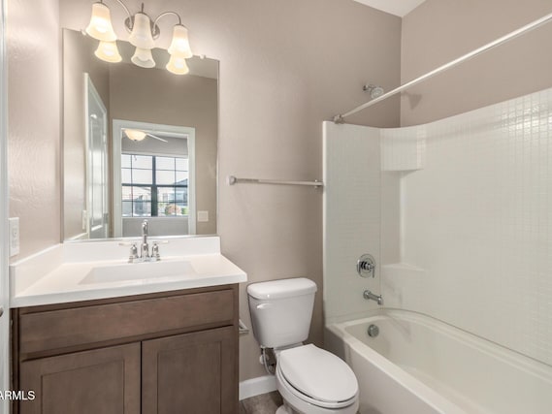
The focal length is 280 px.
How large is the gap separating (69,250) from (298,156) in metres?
1.40

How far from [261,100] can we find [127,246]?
1169mm

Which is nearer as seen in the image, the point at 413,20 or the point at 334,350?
the point at 334,350

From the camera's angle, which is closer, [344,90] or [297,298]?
[297,298]

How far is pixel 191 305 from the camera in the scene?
1164 millimetres

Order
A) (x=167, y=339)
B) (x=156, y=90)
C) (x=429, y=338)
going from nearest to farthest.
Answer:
(x=167, y=339)
(x=156, y=90)
(x=429, y=338)

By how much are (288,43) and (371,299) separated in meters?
1.88

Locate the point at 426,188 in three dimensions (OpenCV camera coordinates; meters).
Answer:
(1.09, -0.13, 2.06)

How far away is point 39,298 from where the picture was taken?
0.96 m

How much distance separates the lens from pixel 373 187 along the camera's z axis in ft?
6.98

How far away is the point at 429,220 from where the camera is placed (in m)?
2.05

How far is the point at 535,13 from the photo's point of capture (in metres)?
1.56

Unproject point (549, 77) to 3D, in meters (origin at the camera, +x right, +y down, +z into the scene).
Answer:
(1.44, -0.68, 1.49)

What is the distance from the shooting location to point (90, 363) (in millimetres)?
1022

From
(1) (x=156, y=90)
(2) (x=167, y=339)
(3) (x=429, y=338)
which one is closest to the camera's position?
(2) (x=167, y=339)

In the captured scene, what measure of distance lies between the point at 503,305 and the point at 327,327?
1026 millimetres

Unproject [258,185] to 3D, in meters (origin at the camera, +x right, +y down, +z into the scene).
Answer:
(-0.11, -0.14, 1.80)

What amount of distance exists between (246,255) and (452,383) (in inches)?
58.5

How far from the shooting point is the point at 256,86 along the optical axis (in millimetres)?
1784

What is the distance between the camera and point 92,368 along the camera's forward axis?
1027 mm

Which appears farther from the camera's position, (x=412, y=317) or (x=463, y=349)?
(x=412, y=317)

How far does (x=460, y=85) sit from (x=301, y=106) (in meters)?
1.08

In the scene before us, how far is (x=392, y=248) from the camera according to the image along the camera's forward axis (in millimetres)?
2194
